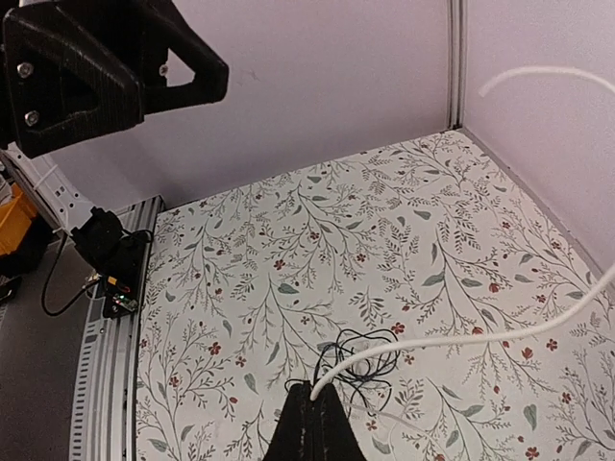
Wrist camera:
Work out how far pixel (555, 181) is from the camera's viewpoint. -> 45.5 cm, roughly.
Under 74 cm from the camera, pixel (404, 225)? Write 1 for yes and 0 for no. -> 1
Which sits closer to the camera, pixel (161, 225) or pixel (284, 242), in this frame? -> Pixel (284, 242) is closest.
Is the separation between pixel (31, 151) and the camera under 7 cm? Write 1 for yes and 0 for no. -> 0
